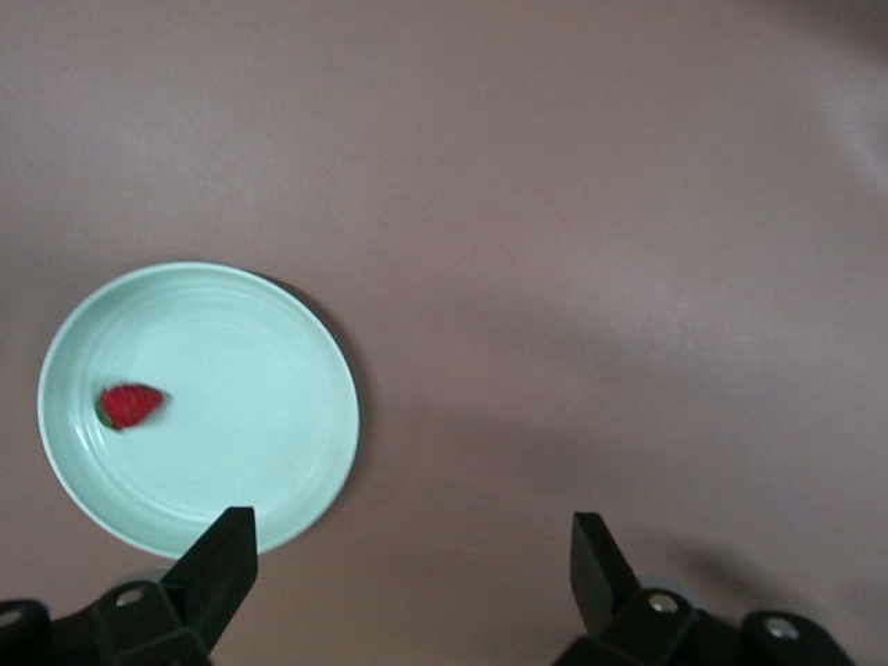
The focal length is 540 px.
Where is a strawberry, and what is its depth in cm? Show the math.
Pixel: (125, 405)
Edge pixels: (129, 385), (129, 426)
Apparent size = 426 - 385 = 41 px
Physical size ≈ 2.7 cm
Depth = focal length · physical size / apparent size = 540 · 2.7 / 41 = 35.6 cm
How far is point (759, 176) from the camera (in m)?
0.375
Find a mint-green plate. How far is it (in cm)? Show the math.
Pixel: (254, 429)
Edge pixels: (40, 419), (355, 398)
Apparent size = √((355 - 40)² + (419 - 398)²) = 316 px
Physical size ≈ 19.7 cm
Depth = focal length · physical size / apparent size = 540 · 19.7 / 316 = 33.7 cm
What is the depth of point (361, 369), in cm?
37.3
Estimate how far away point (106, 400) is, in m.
0.334
